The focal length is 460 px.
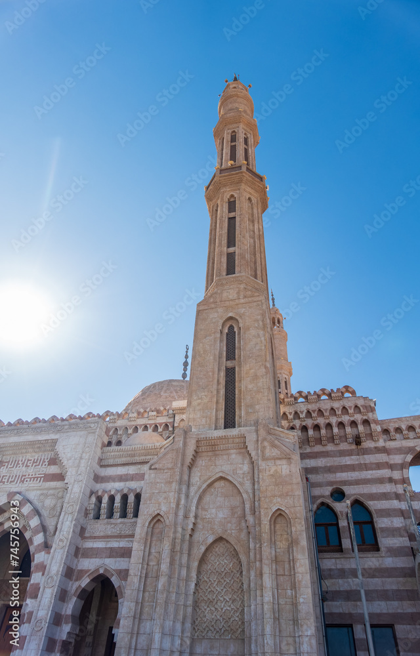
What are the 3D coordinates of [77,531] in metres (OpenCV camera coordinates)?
(-5.40, 8.28, 18.50)

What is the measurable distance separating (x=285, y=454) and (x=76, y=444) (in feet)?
33.8

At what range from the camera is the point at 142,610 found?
46.8 ft

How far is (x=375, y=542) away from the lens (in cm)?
1895

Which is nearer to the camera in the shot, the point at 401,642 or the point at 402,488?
the point at 401,642

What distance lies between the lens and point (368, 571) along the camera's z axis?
60.0 ft

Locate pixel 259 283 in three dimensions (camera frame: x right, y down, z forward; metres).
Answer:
(2.50, -2.27, 23.00)

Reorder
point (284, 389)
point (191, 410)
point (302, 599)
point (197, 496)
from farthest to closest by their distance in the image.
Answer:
point (284, 389) → point (191, 410) → point (197, 496) → point (302, 599)

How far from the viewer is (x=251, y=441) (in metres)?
16.6

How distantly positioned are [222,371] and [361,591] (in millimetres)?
9519

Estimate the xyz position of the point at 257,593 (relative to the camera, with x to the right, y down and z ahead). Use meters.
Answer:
(1.42, 7.94, 13.62)

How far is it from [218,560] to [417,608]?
8309mm

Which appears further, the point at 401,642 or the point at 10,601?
the point at 10,601

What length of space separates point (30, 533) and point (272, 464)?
35.4 ft

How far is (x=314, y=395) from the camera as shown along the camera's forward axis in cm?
2420

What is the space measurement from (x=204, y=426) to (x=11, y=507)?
9.47m

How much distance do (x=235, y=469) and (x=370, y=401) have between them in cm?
993

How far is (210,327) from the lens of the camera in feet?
70.1

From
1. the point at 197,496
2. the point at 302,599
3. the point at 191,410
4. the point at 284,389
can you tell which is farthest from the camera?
the point at 284,389

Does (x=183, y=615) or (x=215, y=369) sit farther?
(x=215, y=369)

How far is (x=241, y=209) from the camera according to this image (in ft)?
83.9

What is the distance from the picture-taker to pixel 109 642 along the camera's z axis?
18.6 meters

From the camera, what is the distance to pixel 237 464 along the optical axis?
16594 millimetres
